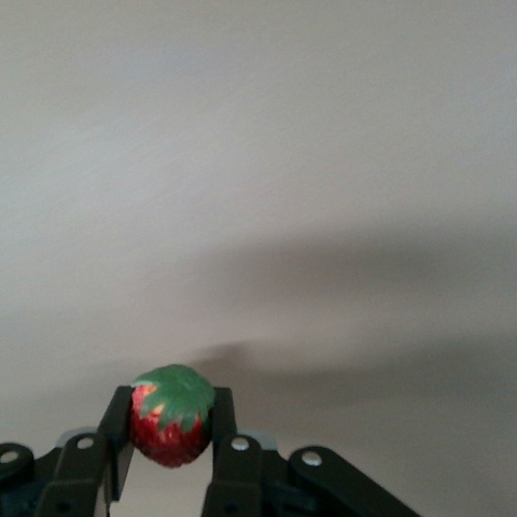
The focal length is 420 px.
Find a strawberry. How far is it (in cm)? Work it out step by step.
Location: (172, 397)
Edges: (170, 467), (173, 364)
Size in pixels = √((173 - 170)² + (467 - 364)²) = 103 px
Physical size ≈ 3.3 cm
Distance = focal length × physical size / size in pixels = 420 × 3.3 / 103 = 13.5 cm
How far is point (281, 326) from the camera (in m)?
0.18
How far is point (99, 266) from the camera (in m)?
0.19
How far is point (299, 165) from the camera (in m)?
0.17
